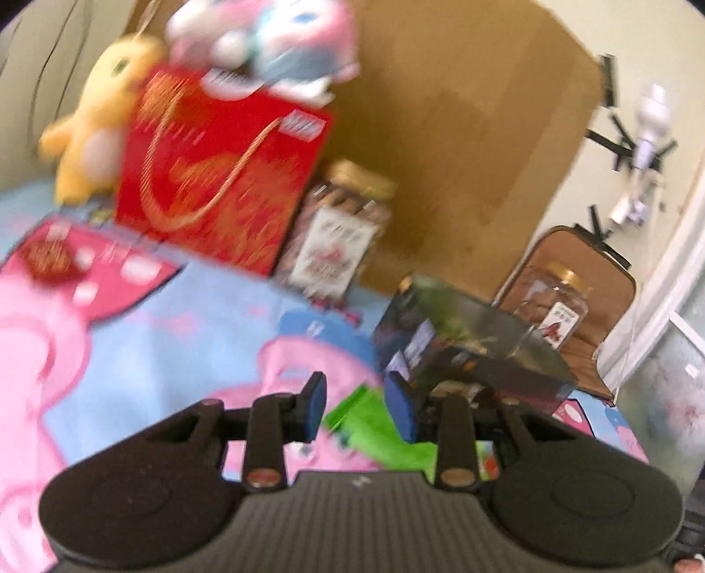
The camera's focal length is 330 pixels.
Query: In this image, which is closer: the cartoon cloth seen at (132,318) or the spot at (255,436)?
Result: the spot at (255,436)
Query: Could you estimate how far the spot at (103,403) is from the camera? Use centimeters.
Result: 14.7 cm
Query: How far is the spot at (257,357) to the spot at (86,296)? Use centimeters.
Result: 16.0 cm
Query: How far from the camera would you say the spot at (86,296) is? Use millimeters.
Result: 199 mm
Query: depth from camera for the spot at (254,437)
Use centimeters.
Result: 7.3 cm
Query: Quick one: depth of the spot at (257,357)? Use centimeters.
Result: 25.1 cm
